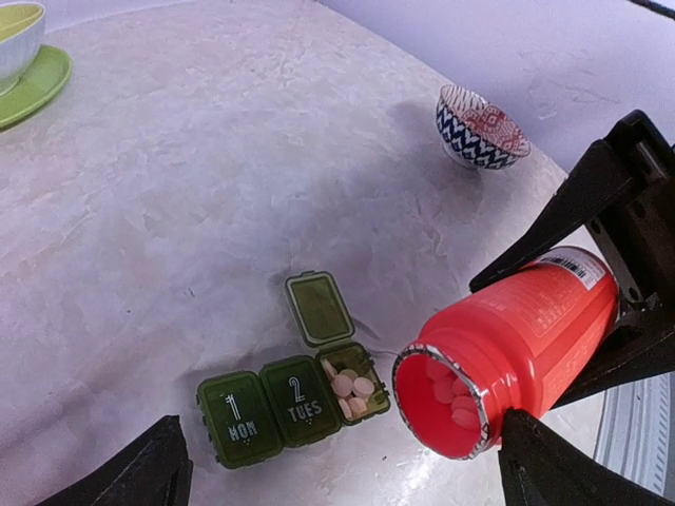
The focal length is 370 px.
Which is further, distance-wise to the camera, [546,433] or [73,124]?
[73,124]

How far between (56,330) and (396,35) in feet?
2.391

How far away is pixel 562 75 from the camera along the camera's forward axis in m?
0.510

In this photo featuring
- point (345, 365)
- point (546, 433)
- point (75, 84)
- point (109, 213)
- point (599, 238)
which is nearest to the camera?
point (546, 433)

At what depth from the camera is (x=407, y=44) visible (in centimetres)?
64.3

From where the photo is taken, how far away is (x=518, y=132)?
0.383 m

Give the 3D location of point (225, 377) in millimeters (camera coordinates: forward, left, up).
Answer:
(152, 50, -54)

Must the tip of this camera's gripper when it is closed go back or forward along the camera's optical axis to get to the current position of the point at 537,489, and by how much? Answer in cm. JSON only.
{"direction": "back", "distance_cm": 2.3}

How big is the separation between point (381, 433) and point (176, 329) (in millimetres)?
122

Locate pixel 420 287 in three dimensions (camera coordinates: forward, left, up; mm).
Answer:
(257, -57, -24)

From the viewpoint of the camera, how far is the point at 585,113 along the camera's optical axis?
518 mm

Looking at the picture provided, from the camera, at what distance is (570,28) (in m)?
0.458

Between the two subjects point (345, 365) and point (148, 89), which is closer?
point (345, 365)

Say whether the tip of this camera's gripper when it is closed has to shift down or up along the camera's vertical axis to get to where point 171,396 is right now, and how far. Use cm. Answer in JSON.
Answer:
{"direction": "down", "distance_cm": 1.8}

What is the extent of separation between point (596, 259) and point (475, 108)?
32.8cm

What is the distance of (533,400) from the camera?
3.64 inches

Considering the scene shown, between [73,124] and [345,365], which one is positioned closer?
[345,365]

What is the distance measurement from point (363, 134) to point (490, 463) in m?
0.301

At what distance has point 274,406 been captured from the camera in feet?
0.496

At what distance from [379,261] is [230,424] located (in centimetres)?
15.3

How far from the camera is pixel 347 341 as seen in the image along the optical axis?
191mm

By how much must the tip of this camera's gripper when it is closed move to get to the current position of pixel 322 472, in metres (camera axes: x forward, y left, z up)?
(0.067, 0.009, -0.057)

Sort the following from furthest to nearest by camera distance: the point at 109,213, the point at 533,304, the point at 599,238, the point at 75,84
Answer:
the point at 75,84 > the point at 109,213 > the point at 599,238 > the point at 533,304

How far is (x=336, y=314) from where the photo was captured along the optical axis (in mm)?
198

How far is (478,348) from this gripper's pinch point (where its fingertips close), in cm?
4.5

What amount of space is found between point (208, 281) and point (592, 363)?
19.5cm

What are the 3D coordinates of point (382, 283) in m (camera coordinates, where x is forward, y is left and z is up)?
(0.247, -0.029, -0.020)
